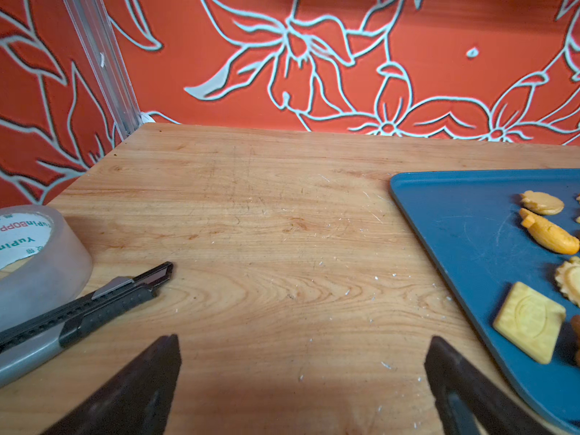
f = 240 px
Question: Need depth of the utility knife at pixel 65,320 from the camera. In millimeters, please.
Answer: 180 millimeters

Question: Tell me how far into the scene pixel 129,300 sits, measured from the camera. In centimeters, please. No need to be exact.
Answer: 20 centimeters

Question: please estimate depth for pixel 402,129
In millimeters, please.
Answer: 484 millimeters

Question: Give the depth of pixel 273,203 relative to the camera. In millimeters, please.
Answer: 304 millimeters

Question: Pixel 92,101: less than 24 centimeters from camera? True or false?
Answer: false

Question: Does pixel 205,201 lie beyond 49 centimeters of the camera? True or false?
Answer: false

